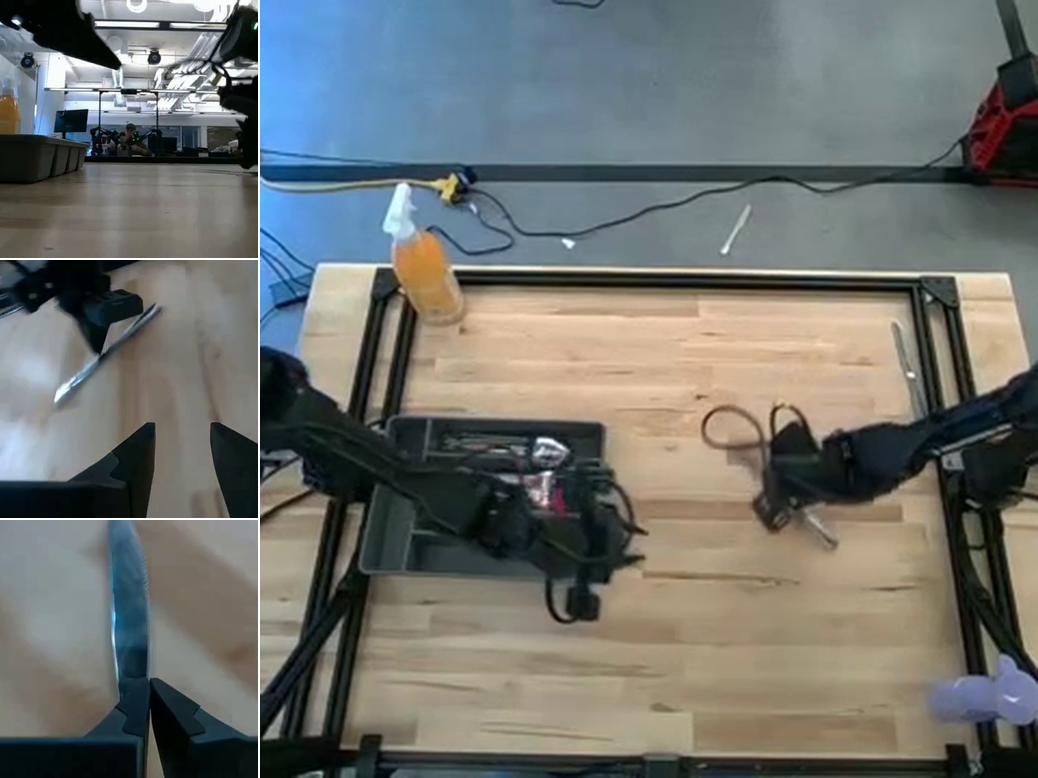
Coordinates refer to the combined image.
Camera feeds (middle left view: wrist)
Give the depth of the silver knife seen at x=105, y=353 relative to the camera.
about 34.7 cm
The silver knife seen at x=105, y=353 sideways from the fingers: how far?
left: 9.9 cm
